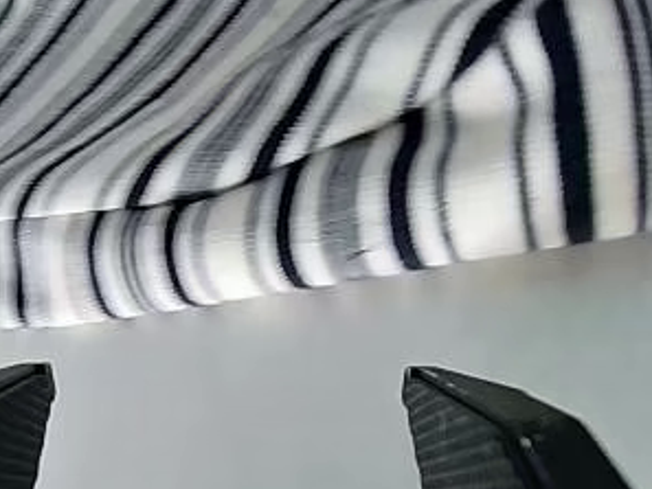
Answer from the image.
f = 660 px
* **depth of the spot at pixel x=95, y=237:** 0.16 m
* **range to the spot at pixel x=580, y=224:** 0.13 m
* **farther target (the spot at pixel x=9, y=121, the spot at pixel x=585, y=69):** the spot at pixel x=9, y=121
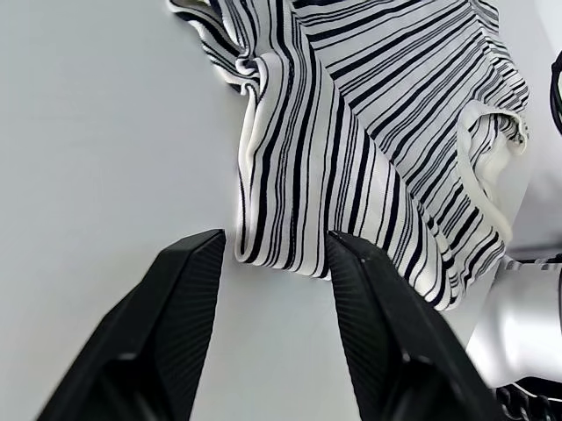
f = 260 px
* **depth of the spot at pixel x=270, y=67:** 0.12 m
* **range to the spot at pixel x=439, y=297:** 0.17 m
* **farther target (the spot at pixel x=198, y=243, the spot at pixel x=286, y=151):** the spot at pixel x=286, y=151
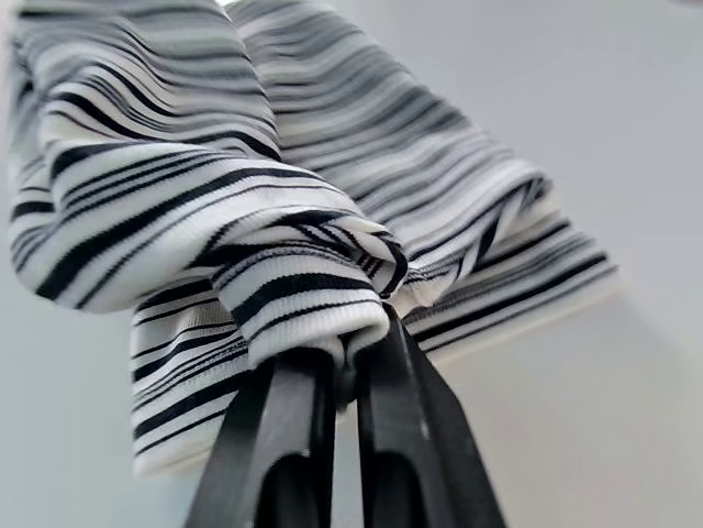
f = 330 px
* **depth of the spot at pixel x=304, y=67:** 0.18 m
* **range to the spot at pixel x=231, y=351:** 0.10 m
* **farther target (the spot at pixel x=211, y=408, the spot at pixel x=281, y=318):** the spot at pixel x=211, y=408
